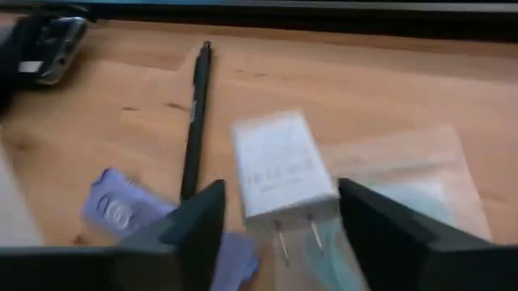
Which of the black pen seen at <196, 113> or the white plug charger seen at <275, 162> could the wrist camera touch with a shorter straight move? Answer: The white plug charger
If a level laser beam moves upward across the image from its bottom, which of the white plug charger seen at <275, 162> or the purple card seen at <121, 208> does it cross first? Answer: The purple card
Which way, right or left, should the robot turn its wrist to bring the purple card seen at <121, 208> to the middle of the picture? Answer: Left
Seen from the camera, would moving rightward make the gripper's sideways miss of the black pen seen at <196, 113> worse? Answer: Yes
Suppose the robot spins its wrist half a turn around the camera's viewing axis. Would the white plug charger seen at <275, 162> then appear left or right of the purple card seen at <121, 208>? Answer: Left
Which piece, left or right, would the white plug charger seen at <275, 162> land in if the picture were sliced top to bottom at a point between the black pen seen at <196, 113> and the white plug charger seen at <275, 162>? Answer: Right
